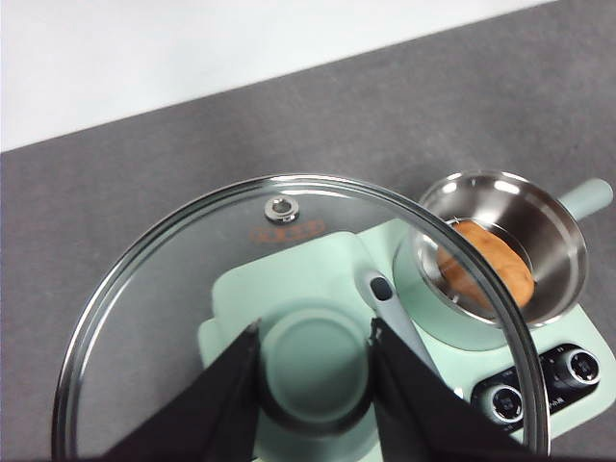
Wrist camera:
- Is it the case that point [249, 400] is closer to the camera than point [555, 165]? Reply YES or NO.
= YES
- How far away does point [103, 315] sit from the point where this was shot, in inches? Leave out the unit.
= 5.8
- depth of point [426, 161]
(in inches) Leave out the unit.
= 24.0
